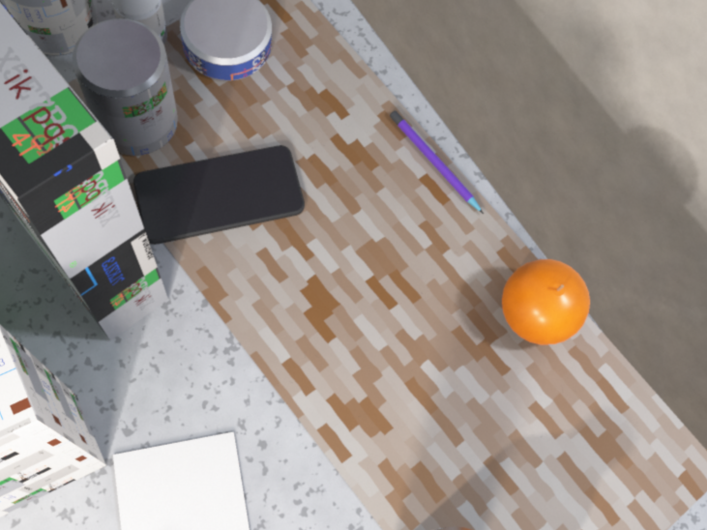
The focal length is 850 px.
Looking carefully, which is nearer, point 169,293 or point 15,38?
point 15,38

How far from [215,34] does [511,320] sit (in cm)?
37.5

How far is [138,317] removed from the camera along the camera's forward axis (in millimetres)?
715

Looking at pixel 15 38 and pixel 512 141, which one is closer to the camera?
pixel 15 38

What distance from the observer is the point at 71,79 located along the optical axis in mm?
791

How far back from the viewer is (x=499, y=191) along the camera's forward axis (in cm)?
148.9

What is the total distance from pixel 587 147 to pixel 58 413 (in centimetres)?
86.7

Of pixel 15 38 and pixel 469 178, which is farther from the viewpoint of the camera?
pixel 469 178

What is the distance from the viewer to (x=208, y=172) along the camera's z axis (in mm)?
764

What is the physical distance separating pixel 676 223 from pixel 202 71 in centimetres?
66.1

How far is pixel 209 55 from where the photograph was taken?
0.77 metres

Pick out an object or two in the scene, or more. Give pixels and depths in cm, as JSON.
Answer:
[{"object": "box", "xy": [54, 166], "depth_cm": 44.6}, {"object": "phone", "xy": [218, 193], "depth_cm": 75.8}, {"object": "can", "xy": [226, 34], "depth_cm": 78.3}]

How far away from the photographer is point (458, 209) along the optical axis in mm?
786

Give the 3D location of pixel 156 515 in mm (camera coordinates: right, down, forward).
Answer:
(-156, 197, 668)

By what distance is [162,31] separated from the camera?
2.600 feet

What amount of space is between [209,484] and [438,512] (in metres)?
0.19

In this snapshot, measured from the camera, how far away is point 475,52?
1.32 metres

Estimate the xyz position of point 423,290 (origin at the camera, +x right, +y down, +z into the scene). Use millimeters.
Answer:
(62, 23, 756)
